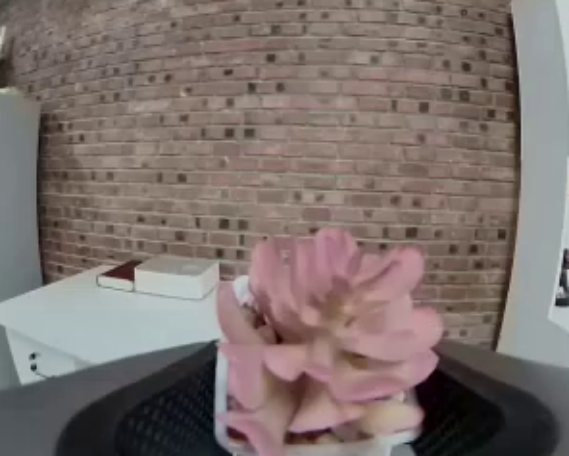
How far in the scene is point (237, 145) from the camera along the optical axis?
3.515 ft

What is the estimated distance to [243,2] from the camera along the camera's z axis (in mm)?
982

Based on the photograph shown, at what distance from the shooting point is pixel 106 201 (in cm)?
119.6

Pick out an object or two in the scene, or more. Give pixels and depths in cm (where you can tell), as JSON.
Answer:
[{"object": "table", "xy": [83, 312], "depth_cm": 81.0}, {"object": "flower", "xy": [325, 331]}]

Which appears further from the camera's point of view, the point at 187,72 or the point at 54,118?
the point at 54,118

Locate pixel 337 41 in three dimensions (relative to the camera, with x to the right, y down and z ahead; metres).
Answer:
(0.190, -0.708, 0.954)

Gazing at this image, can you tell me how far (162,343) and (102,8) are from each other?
150.5cm

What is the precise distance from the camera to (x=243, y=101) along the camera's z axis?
104.3 cm

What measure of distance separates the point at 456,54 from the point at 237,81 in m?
0.870

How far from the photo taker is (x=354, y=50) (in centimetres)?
95.0

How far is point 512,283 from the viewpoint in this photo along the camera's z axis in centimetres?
90.9

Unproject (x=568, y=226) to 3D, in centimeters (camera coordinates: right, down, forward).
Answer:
(102.1, 1.6, 77.1)

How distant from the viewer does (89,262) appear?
1257mm

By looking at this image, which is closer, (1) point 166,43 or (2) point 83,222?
(1) point 166,43

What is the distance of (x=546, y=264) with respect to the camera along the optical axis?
72.3cm

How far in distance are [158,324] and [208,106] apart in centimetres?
79.6

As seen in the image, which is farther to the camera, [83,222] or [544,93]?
[83,222]

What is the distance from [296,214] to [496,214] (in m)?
0.789
